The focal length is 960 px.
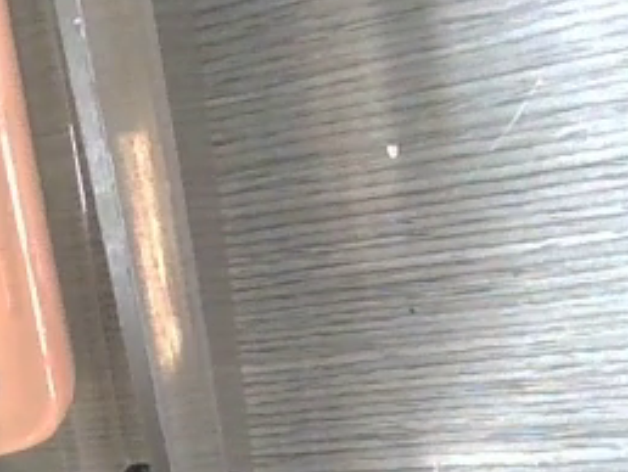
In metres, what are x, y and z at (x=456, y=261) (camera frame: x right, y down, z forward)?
(0.025, 0.005, 0.179)

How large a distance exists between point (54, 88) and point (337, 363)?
77 mm

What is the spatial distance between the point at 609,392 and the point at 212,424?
0.076 metres

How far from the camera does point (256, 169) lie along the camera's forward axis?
0.185 metres

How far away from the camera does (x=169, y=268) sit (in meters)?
0.189

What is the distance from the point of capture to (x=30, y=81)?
190 millimetres

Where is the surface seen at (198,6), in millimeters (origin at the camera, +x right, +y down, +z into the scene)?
(-22, -42, 183)

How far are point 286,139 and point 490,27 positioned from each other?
40mm

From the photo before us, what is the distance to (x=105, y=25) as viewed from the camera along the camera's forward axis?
0.608 feet

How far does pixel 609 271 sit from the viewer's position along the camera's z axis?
17.3cm

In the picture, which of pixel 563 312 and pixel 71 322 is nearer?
pixel 563 312

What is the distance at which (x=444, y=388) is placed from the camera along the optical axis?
183mm

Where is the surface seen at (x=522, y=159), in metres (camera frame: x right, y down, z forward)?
(0.035, -0.013, 0.173)

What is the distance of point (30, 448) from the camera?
0.203 metres

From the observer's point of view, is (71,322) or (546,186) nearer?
(546,186)

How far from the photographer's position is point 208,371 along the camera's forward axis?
0.192 m

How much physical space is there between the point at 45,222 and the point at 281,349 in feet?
0.180

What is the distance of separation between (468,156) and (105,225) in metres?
0.071

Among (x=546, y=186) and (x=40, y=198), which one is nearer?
(x=546, y=186)

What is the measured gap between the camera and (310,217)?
18.4 cm
